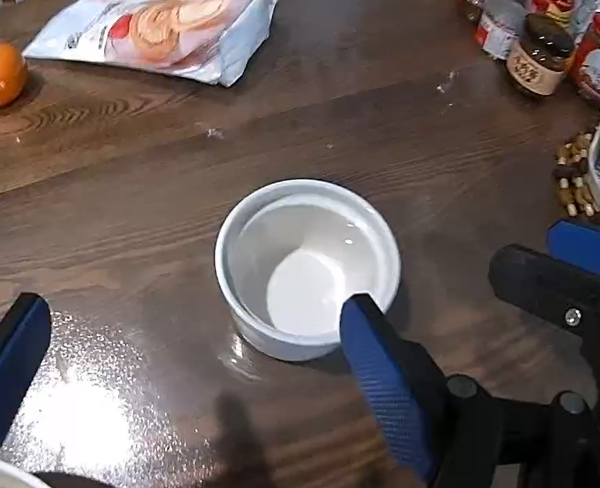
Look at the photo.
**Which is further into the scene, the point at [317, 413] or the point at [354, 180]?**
the point at [354, 180]

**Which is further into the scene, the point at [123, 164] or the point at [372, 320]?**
the point at [123, 164]

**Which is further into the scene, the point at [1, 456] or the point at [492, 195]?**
the point at [492, 195]

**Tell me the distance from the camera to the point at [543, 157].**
~33.1 centimeters

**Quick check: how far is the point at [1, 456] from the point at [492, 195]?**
~36.8 centimeters

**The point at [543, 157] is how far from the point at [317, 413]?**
~28.5 centimeters

